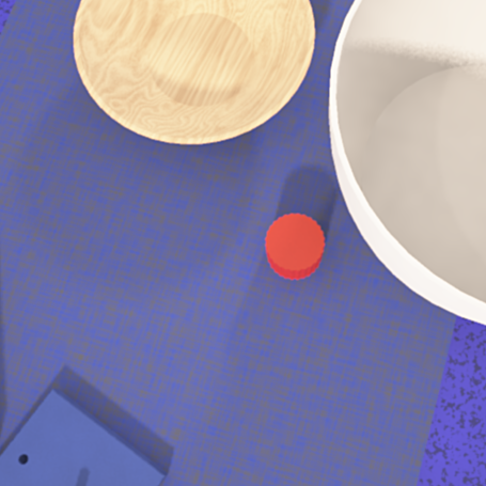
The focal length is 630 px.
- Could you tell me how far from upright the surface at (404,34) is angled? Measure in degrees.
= 15
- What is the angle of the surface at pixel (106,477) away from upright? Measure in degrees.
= 90
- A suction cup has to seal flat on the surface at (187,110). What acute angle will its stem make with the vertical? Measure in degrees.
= 35
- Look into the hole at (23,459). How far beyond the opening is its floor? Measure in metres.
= 0.006
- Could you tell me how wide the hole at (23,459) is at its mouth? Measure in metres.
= 0.005
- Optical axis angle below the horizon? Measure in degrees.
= 75
